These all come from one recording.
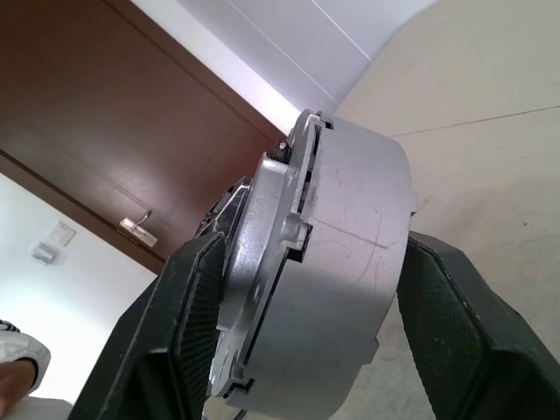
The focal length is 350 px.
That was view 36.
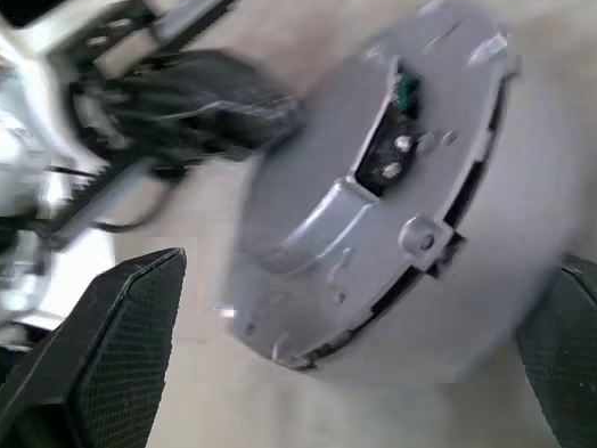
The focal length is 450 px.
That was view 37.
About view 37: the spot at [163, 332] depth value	0.087 meters.
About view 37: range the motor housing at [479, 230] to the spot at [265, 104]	0.069 meters.
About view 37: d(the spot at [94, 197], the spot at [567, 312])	0.142 meters.
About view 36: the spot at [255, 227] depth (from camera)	0.097 meters.
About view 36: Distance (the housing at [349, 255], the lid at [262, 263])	0.024 meters.
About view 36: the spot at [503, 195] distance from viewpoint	0.212 meters.
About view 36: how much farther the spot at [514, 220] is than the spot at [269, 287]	0.114 meters.
